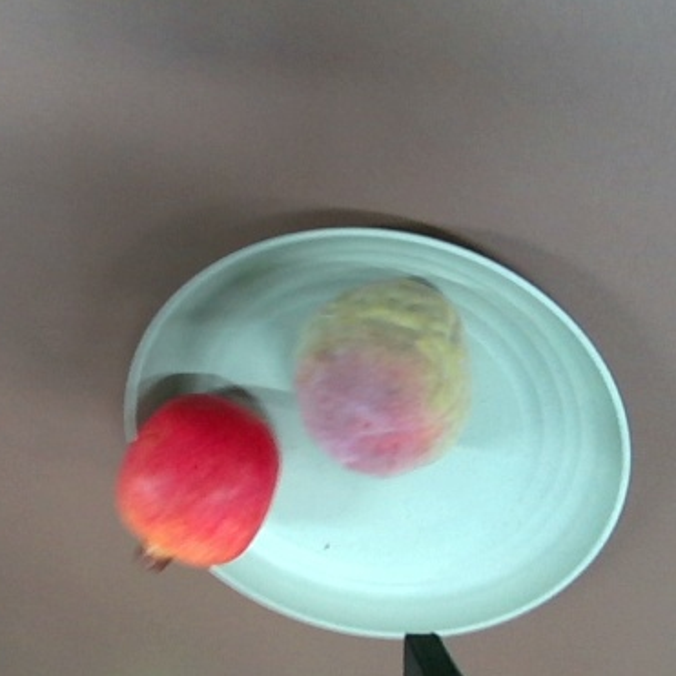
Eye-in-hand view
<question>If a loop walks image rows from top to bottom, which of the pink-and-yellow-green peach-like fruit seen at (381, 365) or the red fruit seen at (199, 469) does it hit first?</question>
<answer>the pink-and-yellow-green peach-like fruit</answer>
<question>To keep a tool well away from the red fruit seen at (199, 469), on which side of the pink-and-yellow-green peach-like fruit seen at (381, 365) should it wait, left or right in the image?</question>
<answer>right</answer>
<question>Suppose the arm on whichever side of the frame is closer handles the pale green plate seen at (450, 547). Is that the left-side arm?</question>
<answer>no</answer>
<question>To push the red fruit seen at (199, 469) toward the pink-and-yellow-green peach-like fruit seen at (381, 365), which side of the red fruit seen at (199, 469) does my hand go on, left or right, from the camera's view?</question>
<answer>left</answer>
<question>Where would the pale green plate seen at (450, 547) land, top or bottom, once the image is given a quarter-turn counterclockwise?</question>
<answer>top</answer>
